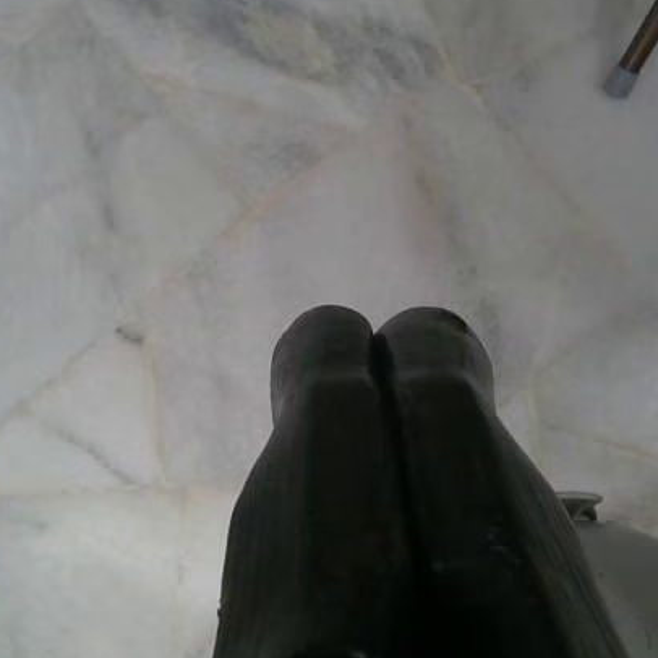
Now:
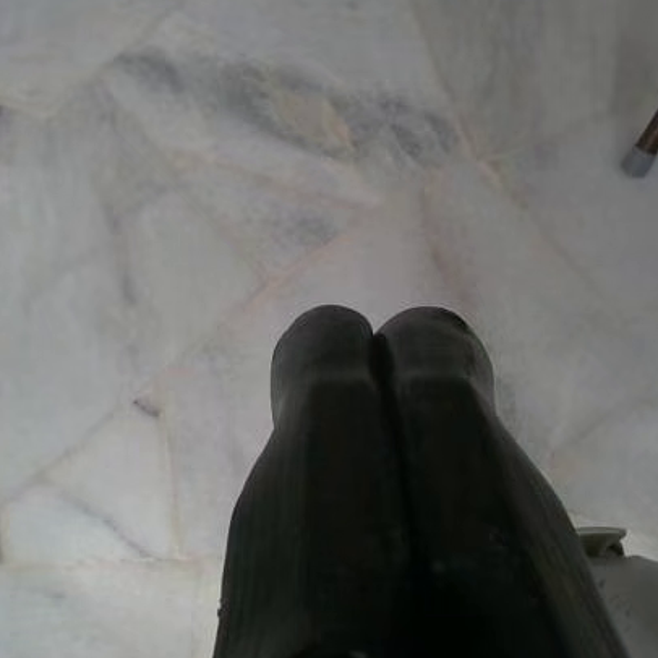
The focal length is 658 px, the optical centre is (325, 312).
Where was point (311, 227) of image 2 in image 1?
[295, 152]
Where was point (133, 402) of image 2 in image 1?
[116, 330]
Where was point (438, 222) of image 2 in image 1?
[422, 146]
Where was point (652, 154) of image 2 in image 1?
[634, 73]
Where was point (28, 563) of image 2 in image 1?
[10, 494]
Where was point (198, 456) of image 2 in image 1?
[182, 382]
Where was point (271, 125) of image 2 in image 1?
[254, 49]
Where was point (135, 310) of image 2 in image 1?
[116, 237]
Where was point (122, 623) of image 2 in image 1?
[107, 551]
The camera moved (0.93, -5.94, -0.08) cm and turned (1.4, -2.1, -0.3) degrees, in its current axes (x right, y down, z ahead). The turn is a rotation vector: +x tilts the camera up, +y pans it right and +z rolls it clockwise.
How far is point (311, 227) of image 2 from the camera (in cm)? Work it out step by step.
In image 1: (295, 152)
Lens distortion: small
Corrected for the turn = (295, 152) rotated by (-1.4, 2.1, 0.3) degrees = (320, 169)
Disparity in y = 169 - 227 = -58 px
Pixels from centre = 169 - 312 = -143 px
Depth = (focal length * move down - pixels from centre * move ahead) / disparity = (658 * (-5.94) - (-143) * (-0.08)) / (-58) = (-3908.52 - 11.44) / (-58) = -3919.96 / (-58) = 67.6 cm
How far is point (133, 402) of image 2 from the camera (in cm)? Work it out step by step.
In image 1: (116, 330)
Lens distortion: small
Corrected for the turn = (116, 330) rotated by (-1.4, 2.1, 0.3) degrees = (142, 345)
Disparity in y = 345 - 402 = -57 px
Pixels from centre = 345 - 312 = 33 px
Depth = (focal length * move down - pixels from centre * move ahead) / disparity = (658 * (-5.94) - 33 * (-0.08)) / (-57) = (-3908.52 - (-2.64)) / (-57) = -3905.88 / (-57) = 68.5 cm
